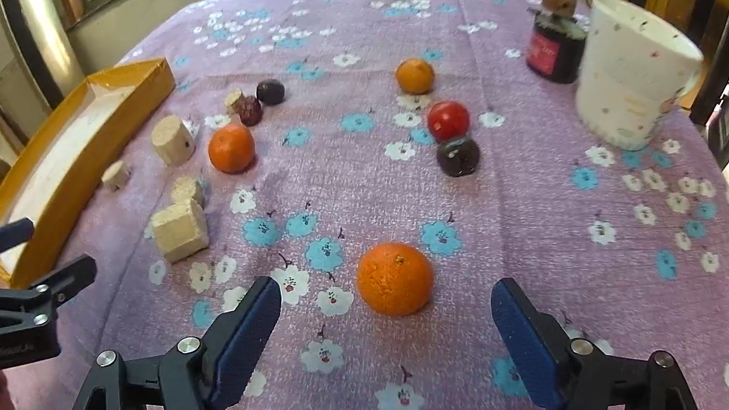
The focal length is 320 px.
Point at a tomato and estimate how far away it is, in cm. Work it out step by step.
Position in the image: (447, 121)
Opposite edges: (427, 126), (468, 113)
Span in the image = sqrt((468 - 427)^2 + (126 - 113)^2) = 43 px
Real span: about 2.9 cm
Depth = focal length * real span / span in the image = 320 * 2.9 / 43 = 21.6 cm
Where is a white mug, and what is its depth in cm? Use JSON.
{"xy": [638, 65], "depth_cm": 15.0}
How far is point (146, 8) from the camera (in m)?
1.07
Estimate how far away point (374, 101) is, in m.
0.26
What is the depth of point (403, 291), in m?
0.13
